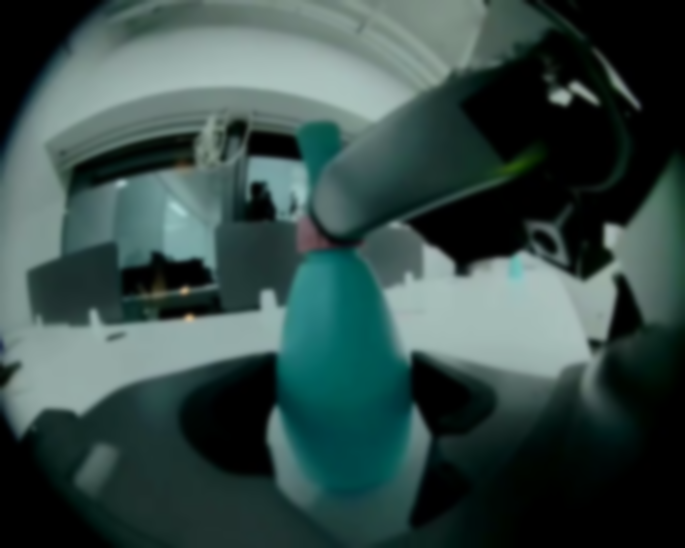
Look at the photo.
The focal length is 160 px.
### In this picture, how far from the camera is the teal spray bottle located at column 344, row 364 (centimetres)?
5.6 cm

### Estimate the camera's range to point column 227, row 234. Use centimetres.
36.6 cm

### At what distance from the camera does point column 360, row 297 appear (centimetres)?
6.2 cm

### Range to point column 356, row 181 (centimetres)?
3.8 cm

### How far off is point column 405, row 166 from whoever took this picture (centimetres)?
3.2 cm

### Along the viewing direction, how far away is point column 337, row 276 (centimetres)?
6.2 cm

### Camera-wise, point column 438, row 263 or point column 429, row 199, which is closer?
point column 429, row 199

